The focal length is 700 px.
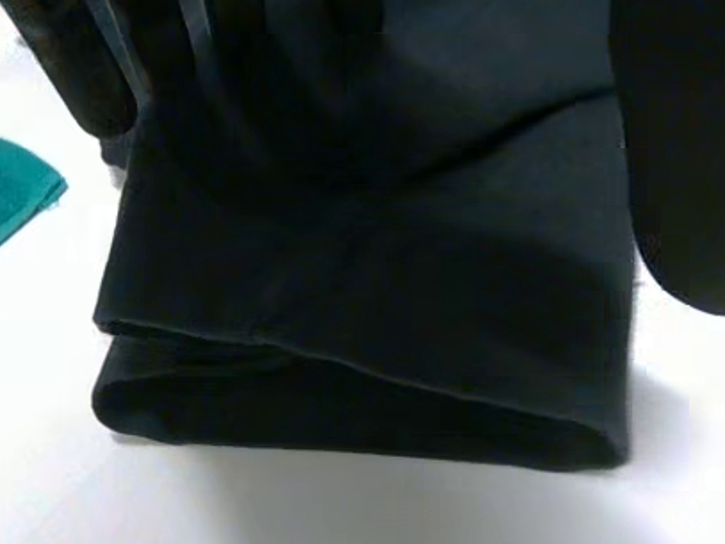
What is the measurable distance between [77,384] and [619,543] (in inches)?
6.25

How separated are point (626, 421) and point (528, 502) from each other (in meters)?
0.03

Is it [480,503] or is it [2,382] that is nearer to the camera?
[480,503]

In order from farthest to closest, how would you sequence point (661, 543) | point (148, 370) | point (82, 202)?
point (82, 202) > point (148, 370) > point (661, 543)

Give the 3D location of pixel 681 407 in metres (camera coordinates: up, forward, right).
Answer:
(-0.028, 0.148, 0.067)

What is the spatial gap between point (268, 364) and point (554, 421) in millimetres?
70

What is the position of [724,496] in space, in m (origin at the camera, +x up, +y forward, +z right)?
(-0.043, 0.136, 0.069)

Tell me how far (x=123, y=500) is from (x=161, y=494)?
1.1cm

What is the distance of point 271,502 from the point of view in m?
0.17

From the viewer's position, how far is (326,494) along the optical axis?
0.16 meters

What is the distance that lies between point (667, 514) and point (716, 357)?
0.121 ft

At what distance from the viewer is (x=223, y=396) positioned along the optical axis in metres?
0.18

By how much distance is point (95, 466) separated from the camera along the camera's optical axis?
0.19 meters

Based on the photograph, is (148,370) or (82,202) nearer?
(148,370)

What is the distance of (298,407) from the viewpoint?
0.17 m

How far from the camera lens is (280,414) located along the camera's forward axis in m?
0.17

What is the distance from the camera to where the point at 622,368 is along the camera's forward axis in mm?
154

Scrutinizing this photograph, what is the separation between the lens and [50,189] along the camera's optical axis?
0.29m

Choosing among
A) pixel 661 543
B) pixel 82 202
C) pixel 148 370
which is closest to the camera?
pixel 661 543

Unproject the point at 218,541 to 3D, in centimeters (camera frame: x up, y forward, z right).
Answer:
(-6.2, 16.4, -3.4)

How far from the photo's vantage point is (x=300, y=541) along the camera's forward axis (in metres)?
0.16

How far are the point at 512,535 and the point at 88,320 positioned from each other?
0.510ft
